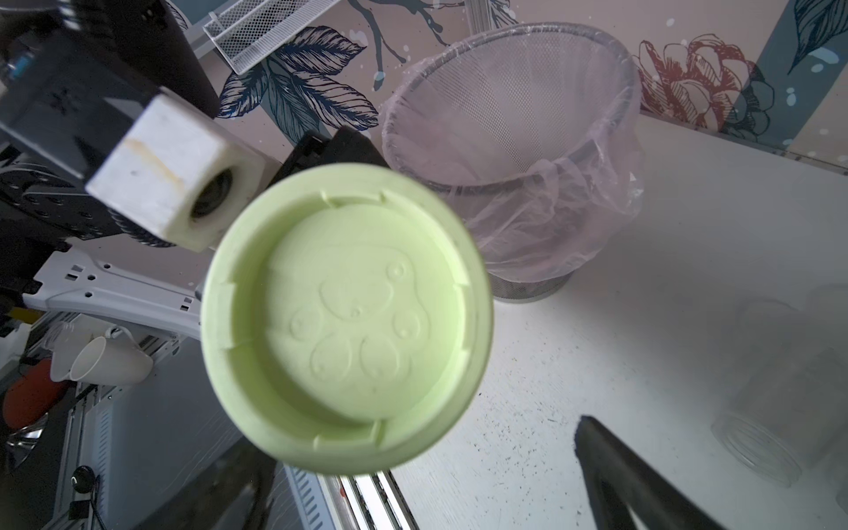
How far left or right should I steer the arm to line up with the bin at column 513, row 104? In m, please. 0.115m right
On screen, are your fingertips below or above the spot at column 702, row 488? above
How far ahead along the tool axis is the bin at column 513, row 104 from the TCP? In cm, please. 38.6cm
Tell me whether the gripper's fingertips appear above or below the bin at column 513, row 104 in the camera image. below
